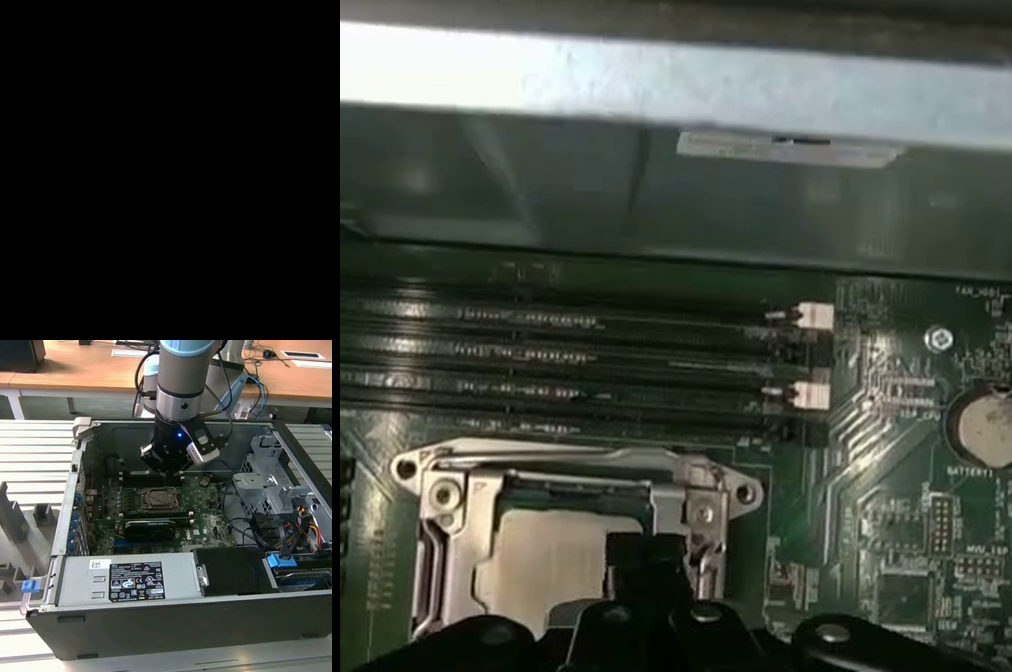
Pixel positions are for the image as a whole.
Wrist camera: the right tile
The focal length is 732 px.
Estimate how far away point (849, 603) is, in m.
0.199
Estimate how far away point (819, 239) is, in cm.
16.5
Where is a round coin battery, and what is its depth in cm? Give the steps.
Position in the image: (988, 427)
Endpoints: (971, 461), (1007, 389)
Apparent span = sqrt((1007 - 971)^2 + (461 - 389)^2) = 80 px
Actual span ≈ 2.2 cm
Distance = focal length * actual span / apparent span = 732 * 2.2 / 80 = 20.1 cm
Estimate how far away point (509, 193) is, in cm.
14.6
